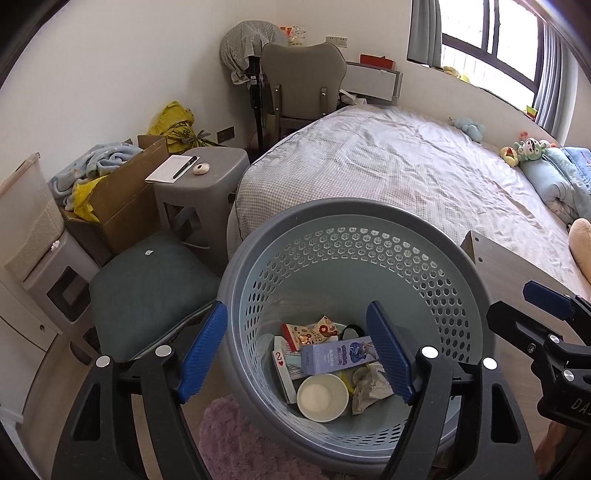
Tell me the distance between the spot at (190, 289) and the spot at (136, 222). Answer in millimetres. Digits only. 462
Please estimate how far the spot at (403, 79) lies from the spot at (112, 272). Answer in millimetres. Digits only. 1965
The spot at (217, 405) from the spot at (239, 355), distance in millimetres? Digits only. 194
What's nearer the camera in this picture, the spot at (239, 355) or the spot at (217, 405)? spot at (239, 355)
does the spot at (403, 79) sit closer to the lens than the spot at (190, 289) does
Yes or no? no
Need depth of the spot at (478, 210) from the camera. Answer in millimetres. Digits only. 472
How far off is the spot at (136, 222) from whoever took this picture in millimetres? Digits only. 725
